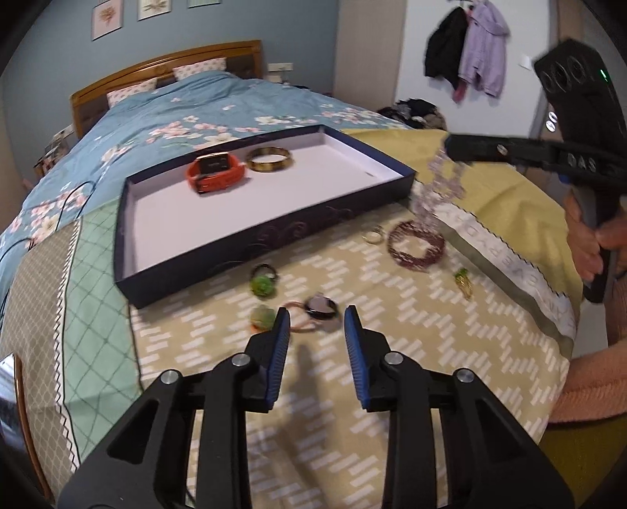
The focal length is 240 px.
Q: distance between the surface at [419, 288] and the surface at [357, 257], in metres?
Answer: about 0.055 metres
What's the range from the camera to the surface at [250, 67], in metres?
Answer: about 1.648 metres
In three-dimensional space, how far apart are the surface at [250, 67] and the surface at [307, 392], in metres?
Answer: about 2.398 metres
